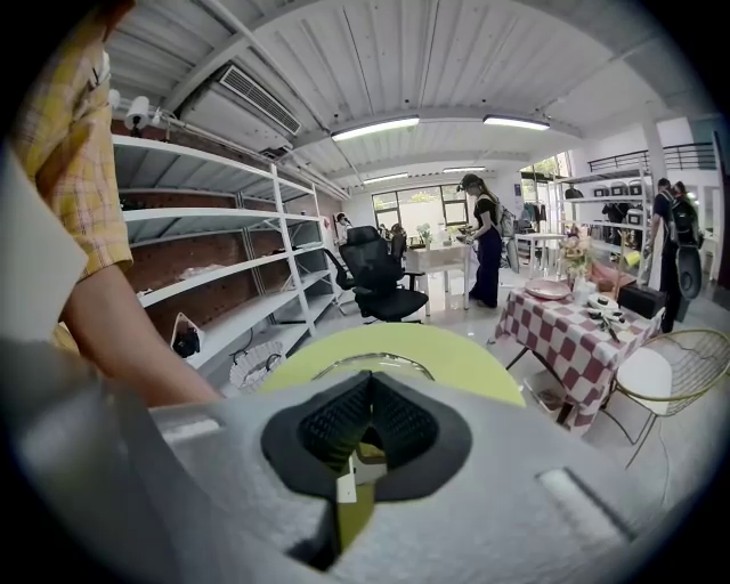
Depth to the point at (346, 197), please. About 15.9 feet.
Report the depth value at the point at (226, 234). About 5.2 feet.
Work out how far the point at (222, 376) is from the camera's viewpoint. About 3.9 feet.
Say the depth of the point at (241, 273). About 5.8 feet.
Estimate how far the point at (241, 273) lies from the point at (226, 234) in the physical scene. About 1.6 feet.
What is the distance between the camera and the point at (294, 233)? About 8.9 feet.
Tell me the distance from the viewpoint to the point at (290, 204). About 9.1 feet.
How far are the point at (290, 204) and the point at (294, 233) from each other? About 1.9 feet.
